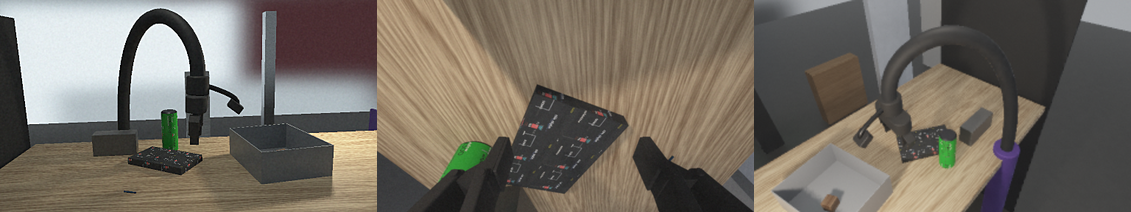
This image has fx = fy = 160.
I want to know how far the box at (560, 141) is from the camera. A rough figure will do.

21 centimetres.

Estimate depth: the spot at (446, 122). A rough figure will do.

20 centimetres.

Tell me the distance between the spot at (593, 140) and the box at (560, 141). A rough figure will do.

4 centimetres.

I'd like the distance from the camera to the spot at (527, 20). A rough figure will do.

14 centimetres.

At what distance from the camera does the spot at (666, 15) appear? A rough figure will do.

14 centimetres.

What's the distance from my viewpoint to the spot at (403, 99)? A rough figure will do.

18 centimetres.

